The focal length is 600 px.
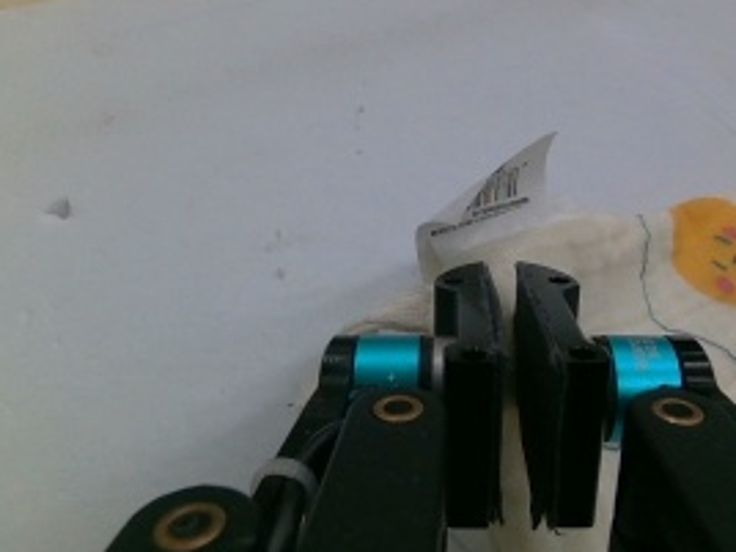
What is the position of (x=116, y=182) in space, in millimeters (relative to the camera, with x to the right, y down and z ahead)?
(-66, -25, 167)

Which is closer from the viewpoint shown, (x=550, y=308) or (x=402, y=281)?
(x=550, y=308)

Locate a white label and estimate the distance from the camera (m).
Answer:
(487,204), 0.137 m

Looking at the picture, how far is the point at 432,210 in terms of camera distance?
0.531ft

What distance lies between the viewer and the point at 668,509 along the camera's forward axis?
0.187 ft

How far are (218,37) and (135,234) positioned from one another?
84 mm

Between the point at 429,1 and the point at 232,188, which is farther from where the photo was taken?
the point at 429,1

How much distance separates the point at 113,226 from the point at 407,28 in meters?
0.119

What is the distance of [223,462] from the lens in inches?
4.86

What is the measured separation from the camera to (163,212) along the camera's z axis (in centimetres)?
16.1

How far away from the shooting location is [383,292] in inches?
5.75

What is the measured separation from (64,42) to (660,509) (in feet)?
0.699

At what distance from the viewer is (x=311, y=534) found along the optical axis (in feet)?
0.173

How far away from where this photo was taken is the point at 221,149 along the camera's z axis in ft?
0.572

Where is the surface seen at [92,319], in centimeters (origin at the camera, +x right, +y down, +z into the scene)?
(-6.2, 1.0, 14.3)

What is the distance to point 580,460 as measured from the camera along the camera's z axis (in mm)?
76

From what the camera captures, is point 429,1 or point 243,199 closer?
point 243,199

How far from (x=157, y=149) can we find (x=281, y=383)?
8.1 centimetres
